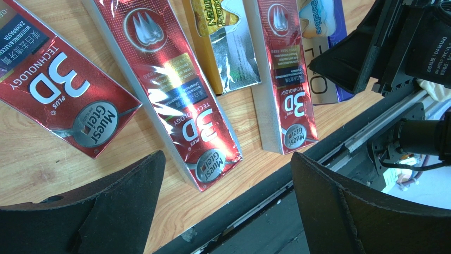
Question: Should the camera pan right to bring the purple carton located at (321, 15) to the centre of the shot?
A. yes
B. no
Answer: A

Question: After mirroring the image top-to-bottom, is the purple carton located at (321, 15) on the left or right side?
A. left
B. right
Answer: B

